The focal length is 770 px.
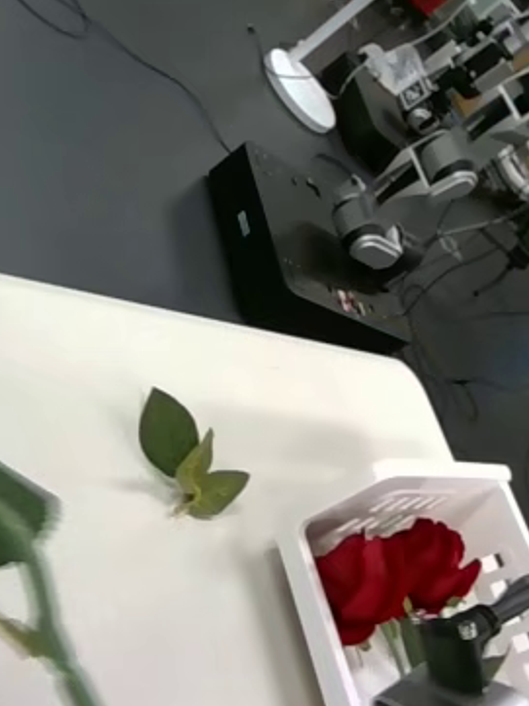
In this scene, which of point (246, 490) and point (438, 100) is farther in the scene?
point (438, 100)

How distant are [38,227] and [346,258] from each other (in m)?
1.109

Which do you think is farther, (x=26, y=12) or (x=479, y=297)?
(x=479, y=297)

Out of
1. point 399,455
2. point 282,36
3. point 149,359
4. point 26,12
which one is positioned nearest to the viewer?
point 149,359

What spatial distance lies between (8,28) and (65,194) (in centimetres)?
56.9

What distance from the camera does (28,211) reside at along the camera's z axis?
1.778 m

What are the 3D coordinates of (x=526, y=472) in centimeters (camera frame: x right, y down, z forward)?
(114.6, 52.0, 337.0)

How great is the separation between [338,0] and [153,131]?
334.9 cm

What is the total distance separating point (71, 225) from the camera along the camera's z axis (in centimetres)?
187.0

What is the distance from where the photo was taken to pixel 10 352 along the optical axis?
1.747ft

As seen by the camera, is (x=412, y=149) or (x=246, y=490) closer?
(x=246, y=490)

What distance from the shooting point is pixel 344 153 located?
3.630 metres

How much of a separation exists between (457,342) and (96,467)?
3140 millimetres

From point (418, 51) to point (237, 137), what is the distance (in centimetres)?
280.0

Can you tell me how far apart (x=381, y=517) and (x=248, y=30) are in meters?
3.297

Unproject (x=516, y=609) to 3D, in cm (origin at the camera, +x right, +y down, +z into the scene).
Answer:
(7.2, 7.3, 22.2)

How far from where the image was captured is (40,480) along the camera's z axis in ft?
1.645

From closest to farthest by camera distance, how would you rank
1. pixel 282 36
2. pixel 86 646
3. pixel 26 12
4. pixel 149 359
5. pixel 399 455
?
pixel 86 646 → pixel 149 359 → pixel 399 455 → pixel 26 12 → pixel 282 36

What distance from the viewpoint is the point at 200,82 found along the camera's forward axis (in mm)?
2824

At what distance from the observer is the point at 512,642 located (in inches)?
29.20

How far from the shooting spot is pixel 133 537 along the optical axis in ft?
1.768

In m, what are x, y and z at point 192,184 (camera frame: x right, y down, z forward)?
(-0.228, -0.540, 2.405)

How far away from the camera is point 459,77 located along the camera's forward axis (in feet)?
7.584
